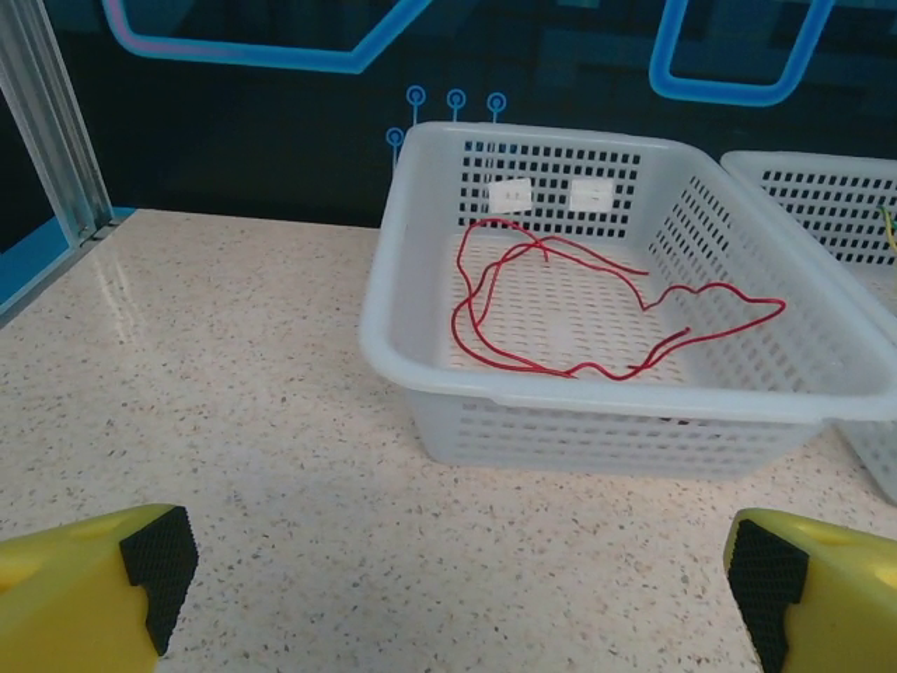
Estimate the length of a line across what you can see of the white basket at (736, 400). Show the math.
Actual span ~ 26.2 cm
Opposite edges: (368, 287), (862, 316)
Apparent span = sqrt((862 - 368)**2 + (316 - 287)**2) = 495 px
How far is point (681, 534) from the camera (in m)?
0.298
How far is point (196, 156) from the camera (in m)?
0.538
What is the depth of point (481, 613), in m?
0.257
